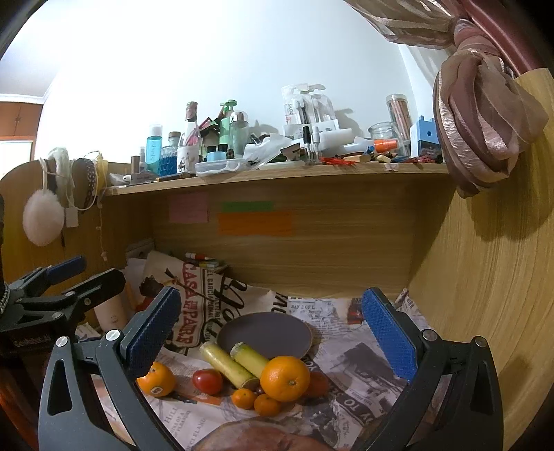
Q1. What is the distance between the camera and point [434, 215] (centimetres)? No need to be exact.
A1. 34cm

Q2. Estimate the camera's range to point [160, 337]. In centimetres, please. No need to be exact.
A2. 8cm

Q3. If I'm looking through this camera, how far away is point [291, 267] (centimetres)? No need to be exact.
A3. 55cm

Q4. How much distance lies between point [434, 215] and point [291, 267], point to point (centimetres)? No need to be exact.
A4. 37cm

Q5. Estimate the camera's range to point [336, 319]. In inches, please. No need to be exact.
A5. 19in

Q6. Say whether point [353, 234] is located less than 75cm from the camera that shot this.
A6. yes

